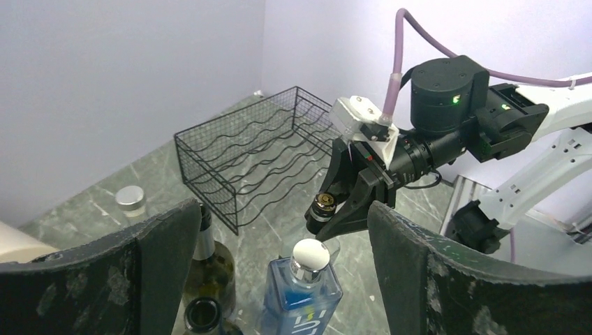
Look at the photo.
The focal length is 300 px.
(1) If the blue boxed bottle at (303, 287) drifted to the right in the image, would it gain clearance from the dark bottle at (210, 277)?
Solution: yes
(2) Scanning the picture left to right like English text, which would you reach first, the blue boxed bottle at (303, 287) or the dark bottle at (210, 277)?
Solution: the dark bottle
